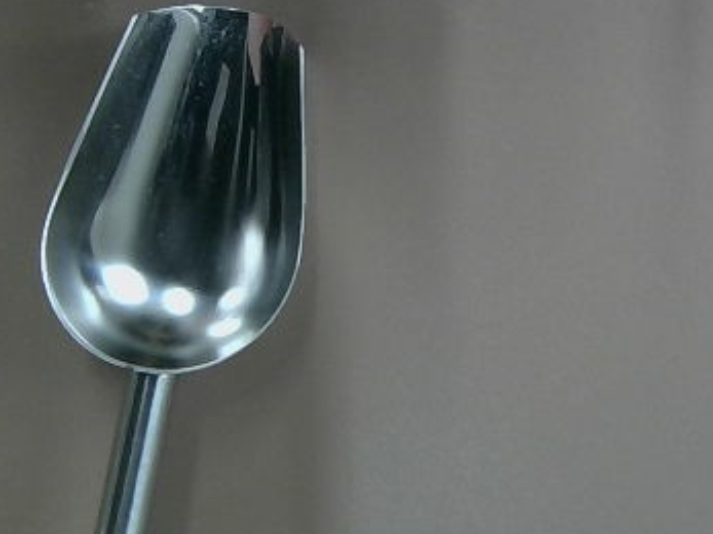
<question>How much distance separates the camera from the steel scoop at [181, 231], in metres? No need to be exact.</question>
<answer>0.38 m</answer>
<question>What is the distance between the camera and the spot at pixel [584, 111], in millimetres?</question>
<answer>387 mm</answer>
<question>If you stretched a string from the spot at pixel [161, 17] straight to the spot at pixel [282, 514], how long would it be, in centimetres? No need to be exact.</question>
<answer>21 cm</answer>
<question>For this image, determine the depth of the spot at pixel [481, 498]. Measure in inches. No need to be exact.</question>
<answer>16 in</answer>
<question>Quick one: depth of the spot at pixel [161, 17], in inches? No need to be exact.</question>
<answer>15 in</answer>
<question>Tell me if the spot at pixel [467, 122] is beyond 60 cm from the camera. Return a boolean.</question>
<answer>False</answer>
